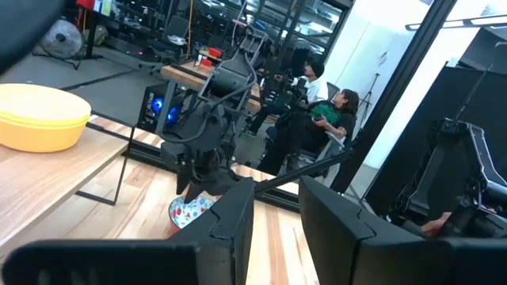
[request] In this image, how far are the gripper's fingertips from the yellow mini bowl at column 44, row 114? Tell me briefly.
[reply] The yellow mini bowl at column 44, row 114 sits 14.4 in from the gripper's fingertips.
